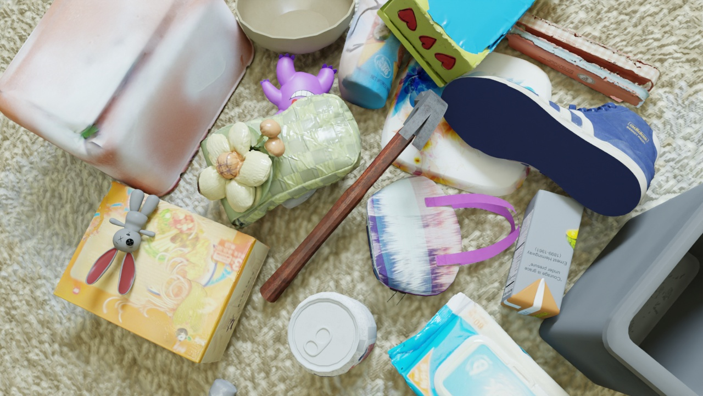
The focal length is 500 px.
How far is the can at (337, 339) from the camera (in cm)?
52.1
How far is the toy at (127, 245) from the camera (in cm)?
54.5
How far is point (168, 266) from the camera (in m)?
0.55
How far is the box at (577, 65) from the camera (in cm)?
60.8
